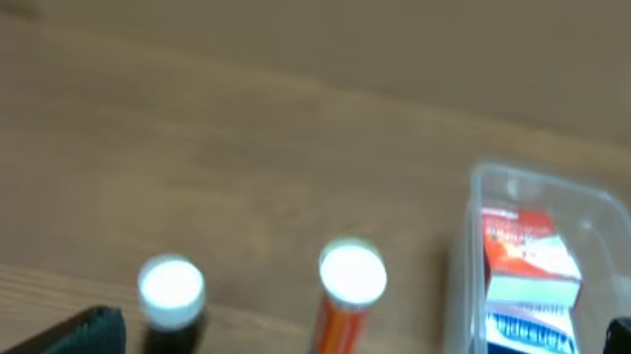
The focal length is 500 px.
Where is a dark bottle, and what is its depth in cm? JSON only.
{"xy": [170, 279], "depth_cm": 26.8}
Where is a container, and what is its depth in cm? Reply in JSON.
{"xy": [622, 293], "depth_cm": 38.9}
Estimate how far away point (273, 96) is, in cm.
62.2
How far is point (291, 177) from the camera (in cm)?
51.3
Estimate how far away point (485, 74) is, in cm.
65.5
